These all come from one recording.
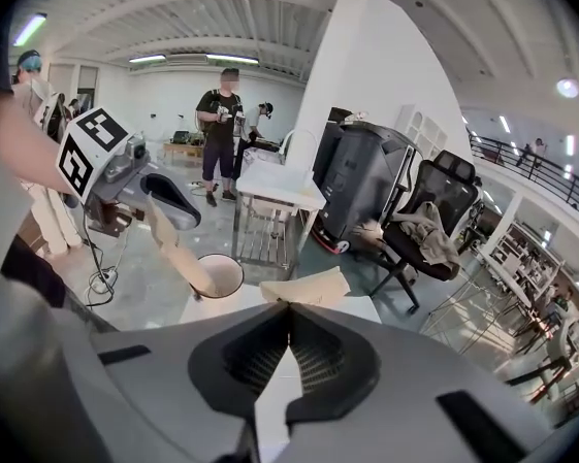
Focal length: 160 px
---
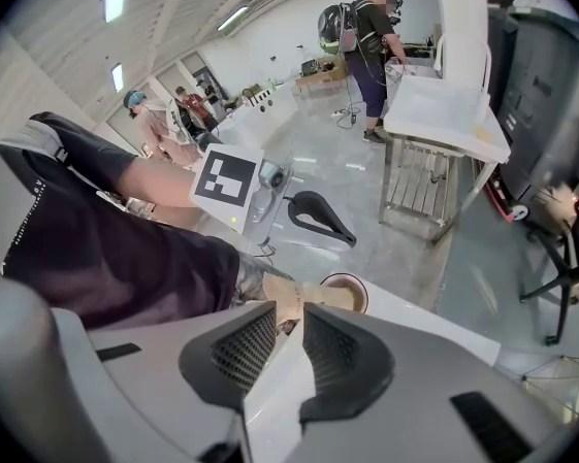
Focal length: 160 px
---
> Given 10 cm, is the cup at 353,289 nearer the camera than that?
no
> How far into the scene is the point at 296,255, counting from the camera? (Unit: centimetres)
~127 cm
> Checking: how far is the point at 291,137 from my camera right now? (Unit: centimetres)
~215 cm
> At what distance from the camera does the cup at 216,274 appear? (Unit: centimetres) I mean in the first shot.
~23 cm
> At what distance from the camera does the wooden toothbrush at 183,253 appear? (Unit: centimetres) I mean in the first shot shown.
~14 cm
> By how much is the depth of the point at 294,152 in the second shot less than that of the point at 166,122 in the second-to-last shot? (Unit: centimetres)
160 cm
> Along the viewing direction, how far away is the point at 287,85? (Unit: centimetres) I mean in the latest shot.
~225 cm
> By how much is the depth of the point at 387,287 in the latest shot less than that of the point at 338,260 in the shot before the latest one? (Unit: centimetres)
38 cm
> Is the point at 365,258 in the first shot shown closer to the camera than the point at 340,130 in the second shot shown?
yes
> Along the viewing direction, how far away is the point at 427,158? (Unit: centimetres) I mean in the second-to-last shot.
~200 cm
